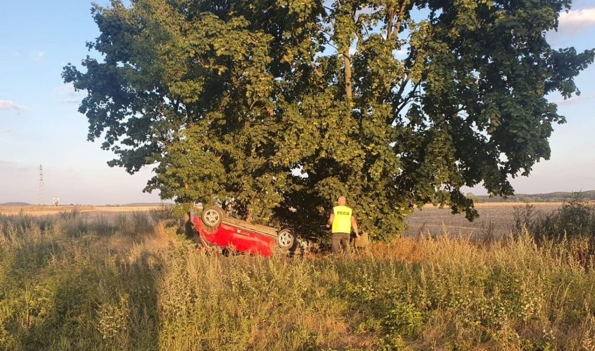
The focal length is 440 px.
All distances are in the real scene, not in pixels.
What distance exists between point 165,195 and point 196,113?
10.0ft

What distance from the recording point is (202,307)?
6633 mm

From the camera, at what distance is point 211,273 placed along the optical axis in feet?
25.5

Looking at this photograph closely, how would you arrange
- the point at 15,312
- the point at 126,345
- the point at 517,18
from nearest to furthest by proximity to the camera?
the point at 126,345 < the point at 15,312 < the point at 517,18

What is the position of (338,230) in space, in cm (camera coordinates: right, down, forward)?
(106, 143, 1140)

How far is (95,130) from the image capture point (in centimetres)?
1809

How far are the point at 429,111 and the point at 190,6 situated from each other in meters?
9.56

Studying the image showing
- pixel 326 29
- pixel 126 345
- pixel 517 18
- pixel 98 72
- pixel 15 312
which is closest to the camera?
pixel 126 345

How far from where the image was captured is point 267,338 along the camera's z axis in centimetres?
582

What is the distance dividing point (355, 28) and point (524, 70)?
14.5ft

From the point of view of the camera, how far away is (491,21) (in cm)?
1195

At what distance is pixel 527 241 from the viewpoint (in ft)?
29.9

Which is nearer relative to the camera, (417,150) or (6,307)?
(6,307)

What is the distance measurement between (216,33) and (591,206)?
1246cm

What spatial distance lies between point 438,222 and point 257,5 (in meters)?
24.5

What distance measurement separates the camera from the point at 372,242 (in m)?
12.8

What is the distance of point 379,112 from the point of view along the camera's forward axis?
11469mm

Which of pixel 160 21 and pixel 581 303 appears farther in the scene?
pixel 160 21

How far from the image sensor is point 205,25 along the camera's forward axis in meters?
12.6

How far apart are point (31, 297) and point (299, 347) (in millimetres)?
5008

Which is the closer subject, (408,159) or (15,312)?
(15,312)

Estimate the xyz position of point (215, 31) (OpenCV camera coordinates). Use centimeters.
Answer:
(-216, -379, 1160)

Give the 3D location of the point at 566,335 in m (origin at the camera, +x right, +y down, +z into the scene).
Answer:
(3.27, 1.96, 5.36)
